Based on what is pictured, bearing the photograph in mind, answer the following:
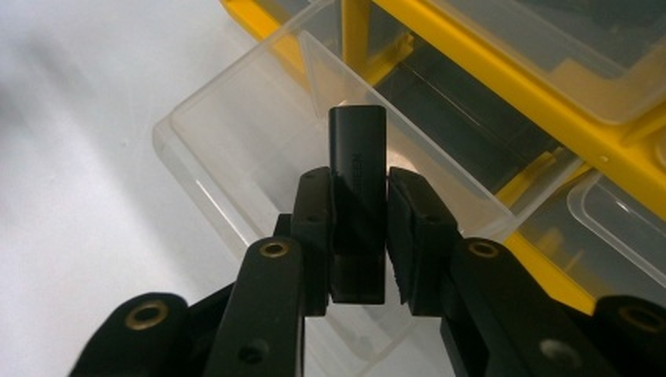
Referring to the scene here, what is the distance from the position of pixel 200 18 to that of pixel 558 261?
30.9 centimetres

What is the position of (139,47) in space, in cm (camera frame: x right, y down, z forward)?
(-15.7, -11.4, 27.5)

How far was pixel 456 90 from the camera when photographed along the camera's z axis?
0.727 ft

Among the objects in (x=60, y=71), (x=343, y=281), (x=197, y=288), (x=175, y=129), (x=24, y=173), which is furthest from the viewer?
(x=60, y=71)

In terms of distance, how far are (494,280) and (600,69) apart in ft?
0.245

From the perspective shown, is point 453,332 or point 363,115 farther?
point 363,115

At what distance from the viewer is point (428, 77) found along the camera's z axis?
0.229 meters

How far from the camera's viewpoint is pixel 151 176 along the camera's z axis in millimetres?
237

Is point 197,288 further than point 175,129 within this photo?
Yes

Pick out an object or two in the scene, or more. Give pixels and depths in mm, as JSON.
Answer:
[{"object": "open drawer", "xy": [259, 150], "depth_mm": 240}, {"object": "small black rectangular block", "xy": [357, 204], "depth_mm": 93}]

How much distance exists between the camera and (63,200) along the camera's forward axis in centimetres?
23.4

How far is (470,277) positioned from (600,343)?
24mm

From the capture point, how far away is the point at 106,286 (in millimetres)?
213

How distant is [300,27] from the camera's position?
0.495 feet

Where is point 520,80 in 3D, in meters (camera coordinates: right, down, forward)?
(0.062, -0.035, 0.111)

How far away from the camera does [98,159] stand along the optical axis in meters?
0.243

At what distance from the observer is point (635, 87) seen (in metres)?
0.091

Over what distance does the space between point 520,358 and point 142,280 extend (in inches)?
8.81
